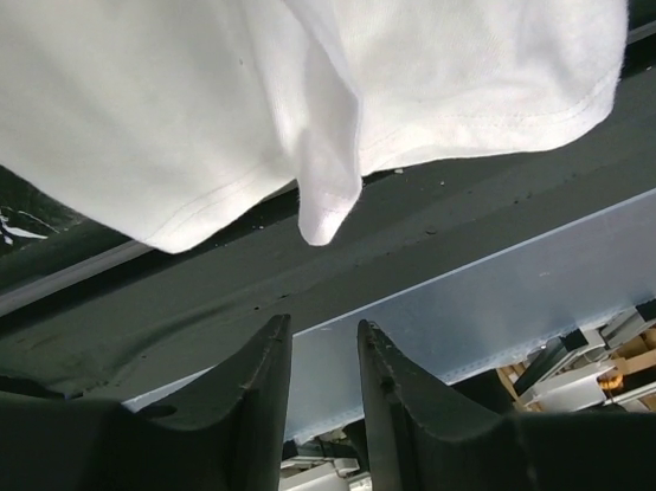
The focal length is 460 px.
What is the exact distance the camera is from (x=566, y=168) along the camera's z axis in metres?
0.230

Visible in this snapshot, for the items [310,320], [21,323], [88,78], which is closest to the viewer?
[88,78]

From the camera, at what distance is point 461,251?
0.896ft

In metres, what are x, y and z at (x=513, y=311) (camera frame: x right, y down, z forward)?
(0.176, 0.063, 0.433)

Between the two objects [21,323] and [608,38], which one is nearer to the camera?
[608,38]

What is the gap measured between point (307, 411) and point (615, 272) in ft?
1.135

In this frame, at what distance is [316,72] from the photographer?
122 millimetres

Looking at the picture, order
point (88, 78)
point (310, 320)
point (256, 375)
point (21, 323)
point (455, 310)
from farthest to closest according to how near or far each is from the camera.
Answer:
point (455, 310)
point (310, 320)
point (21, 323)
point (88, 78)
point (256, 375)

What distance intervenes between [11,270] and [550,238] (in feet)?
0.966

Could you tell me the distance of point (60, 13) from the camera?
99 mm

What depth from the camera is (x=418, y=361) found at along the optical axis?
48.0 centimetres

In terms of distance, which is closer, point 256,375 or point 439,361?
point 256,375

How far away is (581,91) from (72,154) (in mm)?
149

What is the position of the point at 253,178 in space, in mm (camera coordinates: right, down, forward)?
(-26, -23, 162)

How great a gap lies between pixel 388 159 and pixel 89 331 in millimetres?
164

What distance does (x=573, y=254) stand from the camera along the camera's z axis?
34.5cm

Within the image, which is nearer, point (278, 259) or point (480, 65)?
point (480, 65)

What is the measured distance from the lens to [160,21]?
0.107m

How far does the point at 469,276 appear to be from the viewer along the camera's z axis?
31.3cm

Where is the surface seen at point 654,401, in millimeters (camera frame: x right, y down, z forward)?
(2283, 1093, 3135)

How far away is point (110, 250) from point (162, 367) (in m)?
0.122

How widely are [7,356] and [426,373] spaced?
0.212 m

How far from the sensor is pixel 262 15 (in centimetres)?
11.3
